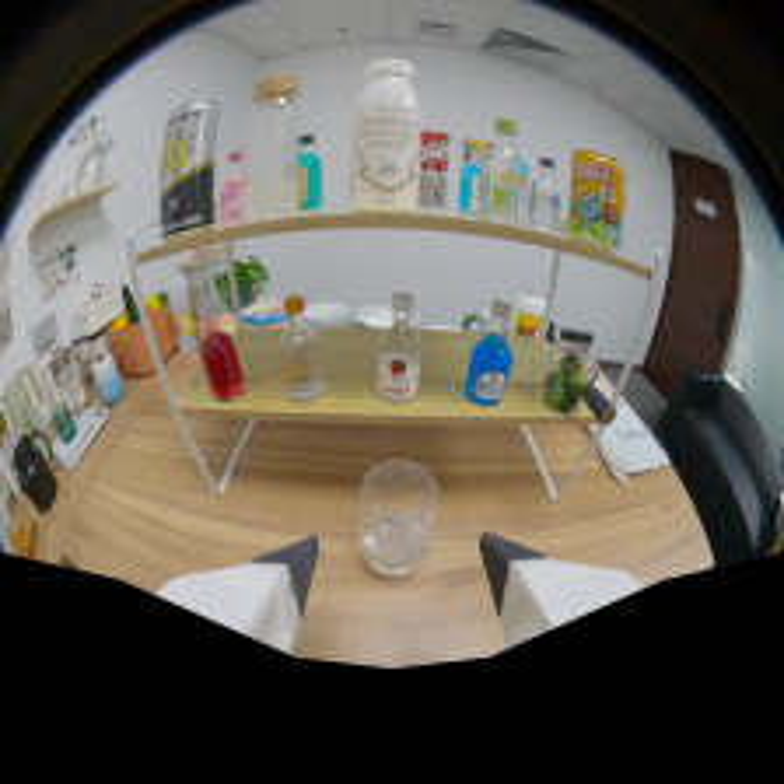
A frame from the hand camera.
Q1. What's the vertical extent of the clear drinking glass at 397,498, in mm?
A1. 134

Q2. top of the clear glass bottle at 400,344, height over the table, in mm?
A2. 254

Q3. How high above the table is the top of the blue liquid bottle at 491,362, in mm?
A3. 249

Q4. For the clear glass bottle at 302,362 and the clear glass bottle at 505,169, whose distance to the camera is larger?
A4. clear glass bottle at 302,362

